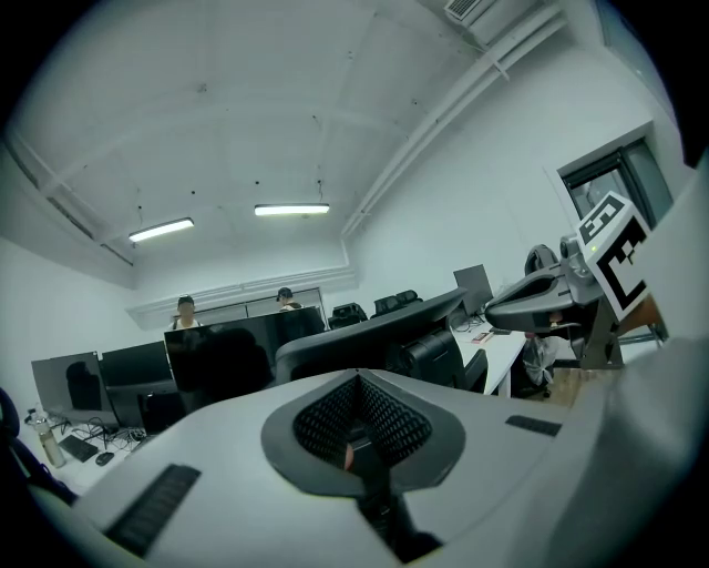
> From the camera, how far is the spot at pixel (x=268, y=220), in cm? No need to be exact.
I'd estimate 328 centimeters.
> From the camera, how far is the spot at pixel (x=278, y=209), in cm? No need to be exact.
I'd estimate 234 centimeters.
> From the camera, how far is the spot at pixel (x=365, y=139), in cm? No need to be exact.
I'd estimate 208 centimeters.
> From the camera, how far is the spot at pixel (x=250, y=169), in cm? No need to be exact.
I'd estimate 201 centimeters.
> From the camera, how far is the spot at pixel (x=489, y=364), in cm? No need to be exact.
I'd estimate 62 centimeters.
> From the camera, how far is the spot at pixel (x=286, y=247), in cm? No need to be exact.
I'd estimate 361 centimeters.
